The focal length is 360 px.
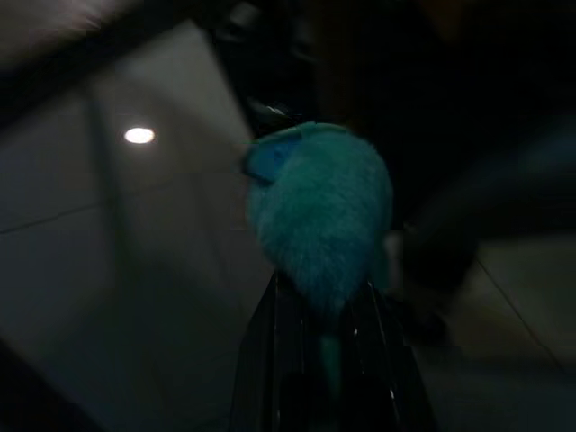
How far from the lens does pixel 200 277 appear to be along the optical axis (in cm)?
79.0

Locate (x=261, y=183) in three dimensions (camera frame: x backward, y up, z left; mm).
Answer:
(-102, 10, 7)

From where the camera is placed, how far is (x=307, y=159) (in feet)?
0.32

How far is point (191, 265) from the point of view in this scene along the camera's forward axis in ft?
2.62

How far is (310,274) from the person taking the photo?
79 mm

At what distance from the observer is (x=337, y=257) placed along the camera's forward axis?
79 mm

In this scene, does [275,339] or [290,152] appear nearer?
[275,339]

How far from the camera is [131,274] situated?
0.78m

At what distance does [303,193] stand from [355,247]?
0.061ft

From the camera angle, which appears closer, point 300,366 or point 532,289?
point 300,366

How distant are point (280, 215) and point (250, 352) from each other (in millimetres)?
33

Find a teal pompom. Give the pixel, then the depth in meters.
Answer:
(319, 211), 0.084 meters

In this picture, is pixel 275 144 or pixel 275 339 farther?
pixel 275 144

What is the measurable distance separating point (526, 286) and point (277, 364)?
961mm

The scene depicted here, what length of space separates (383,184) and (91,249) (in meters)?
0.84

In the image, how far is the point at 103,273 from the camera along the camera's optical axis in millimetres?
780

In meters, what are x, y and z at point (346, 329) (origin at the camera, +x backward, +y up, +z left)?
(-0.077, -0.024, -0.012)

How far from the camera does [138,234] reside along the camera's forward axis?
0.82 meters
